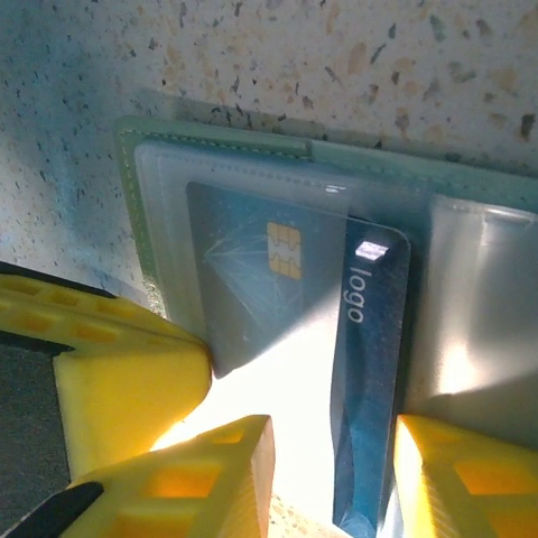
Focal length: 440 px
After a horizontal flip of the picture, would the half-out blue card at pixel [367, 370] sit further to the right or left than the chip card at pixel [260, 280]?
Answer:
Left.
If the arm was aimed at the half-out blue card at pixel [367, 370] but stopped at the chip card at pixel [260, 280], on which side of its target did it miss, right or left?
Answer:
Left.
